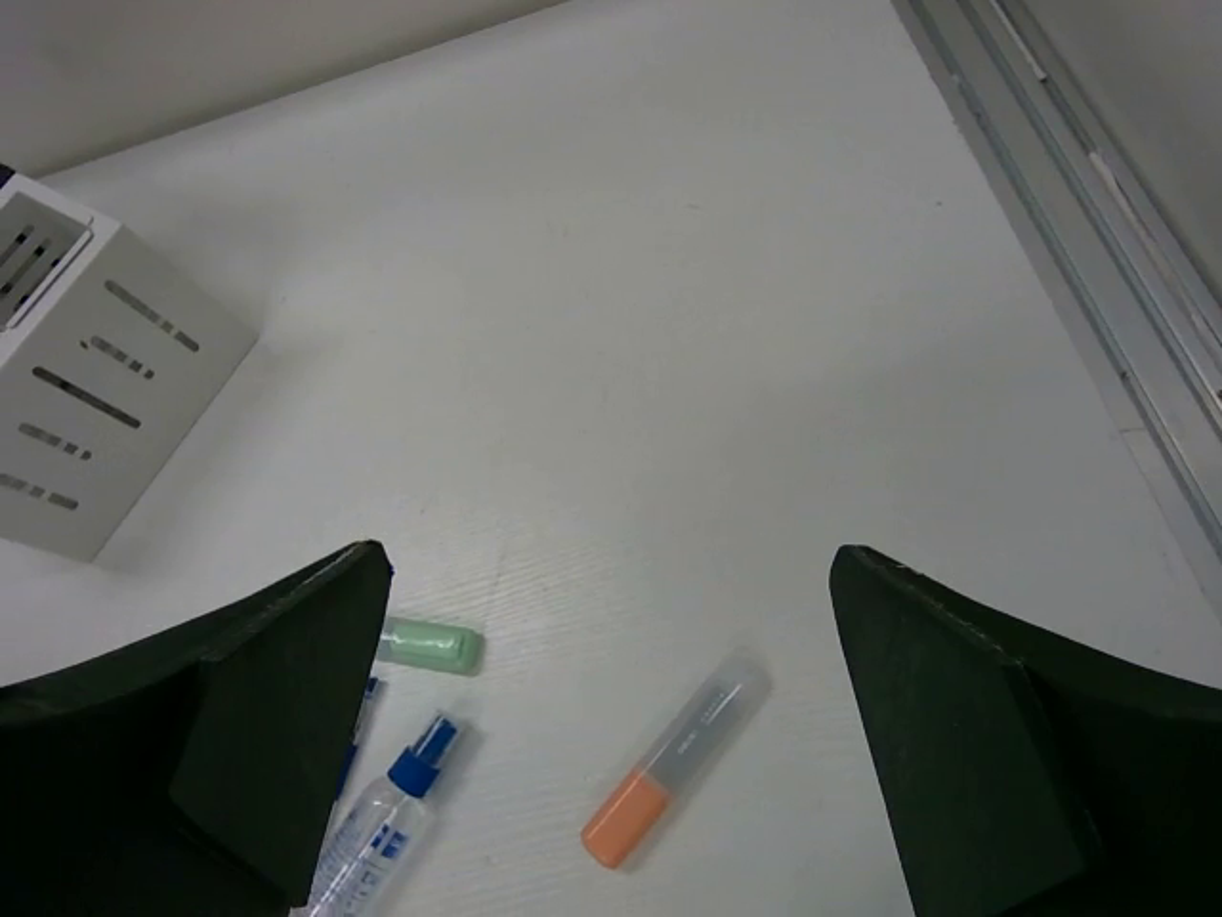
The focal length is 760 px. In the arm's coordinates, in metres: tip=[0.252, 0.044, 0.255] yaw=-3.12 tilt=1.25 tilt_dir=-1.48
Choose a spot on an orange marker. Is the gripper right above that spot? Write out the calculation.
Orange marker: at (736, 688)
Going straight down, the gripper lands at: (710, 686)
Error right in the picture ≈ 0.013 m
Error up in the picture ≈ -0.001 m
Picture right, in the arm's axes = (cos(yaw), sin(yaw)) = (cos(-3.12), sin(-3.12)) = (-1.000, -0.022)
Picture up, in the arm's axes = (-sin(yaw), cos(yaw)) = (0.022, -1.000)
Move = error right × picture right + error up × picture up = 0.013 × (-1.000, -0.022) + (-0.001) × (0.022, -1.000) = (-0.013, 0.001) m
Target = tip + move = (0.252, 0.044) + (-0.013, 0.001) = (0.239, 0.045) m
Length of the move = √((-0.013)² + 0.001²) = 0.013 m
Lined up (within 0.02 m)? 0.013 < 0.02, so yes
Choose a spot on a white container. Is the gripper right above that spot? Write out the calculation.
White container: at (117, 352)
Going straight down, the gripper lands at: (710, 686)
Error right in the picture ≈ -0.337 m
Error up in the picture ≈ 0.190 m
Picture right, in the arm's axes = (cos(yaw), sin(yaw)) = (cos(-3.12), sin(-3.12)) = (-1.000, -0.022)
Picture up, in the arm's axes = (-sin(yaw), cos(yaw)) = (0.022, -1.000)
Move = error right × picture right + error up × picture up = -0.337 × (-1.000, -0.022) + 0.190 × (0.022, -1.000) = (0.341, -0.183) m
Target = tip + move = (0.252, 0.044) + (0.341, -0.183) = (0.593, -0.139) m
Length of the move = √(0.341² + (-0.183)²) = 0.387 m
Lined up (within 0.02 m)? 0.387 ≥ 0.02, so no
